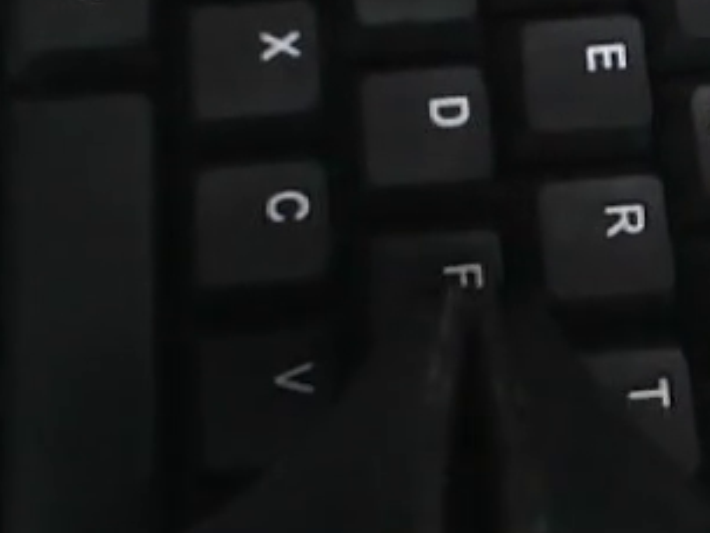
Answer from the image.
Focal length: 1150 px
From the camera, how far is point (323, 120) (cm)? Round it. roughly 13 centimeters
Depth-wise, point (141, 450) or point (536, 524): which comes first? point (536, 524)
the depth at point (463, 36) (cm)? Round it. roughly 13 centimeters
Judge whether point (664, 169) lies more than 20 centimeters away from the camera. no
Let me know the depth of point (45, 52). (in cm) Round it. roughly 13 centimeters
please estimate depth for point (381, 386)
(in cm) Round it. roughly 10 centimeters
